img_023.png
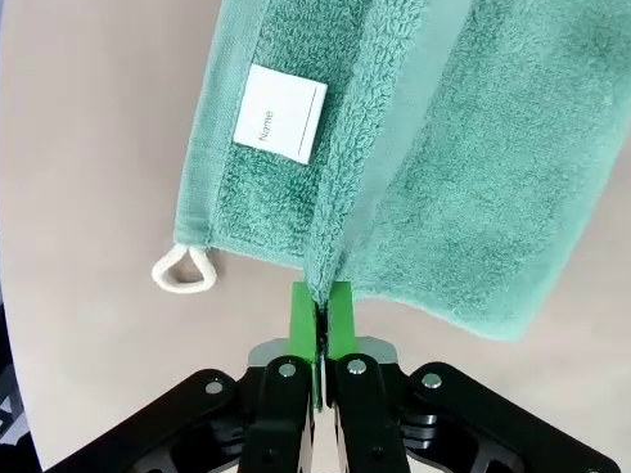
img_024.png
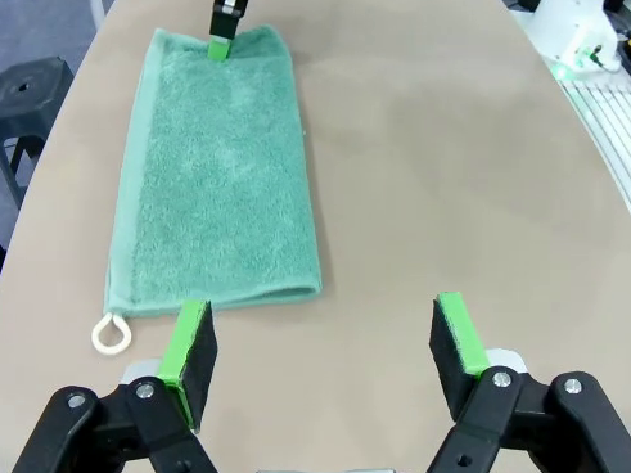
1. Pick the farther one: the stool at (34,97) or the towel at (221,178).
stool
